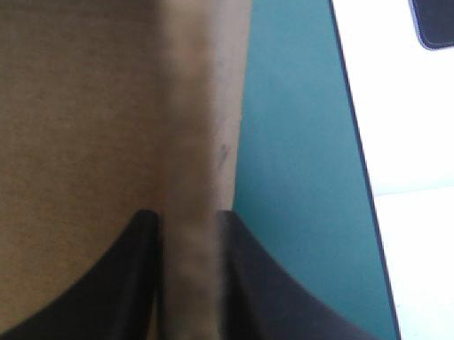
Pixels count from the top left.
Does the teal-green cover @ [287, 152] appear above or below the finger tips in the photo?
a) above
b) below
a

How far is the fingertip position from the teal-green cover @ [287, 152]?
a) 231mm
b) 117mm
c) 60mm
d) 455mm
b

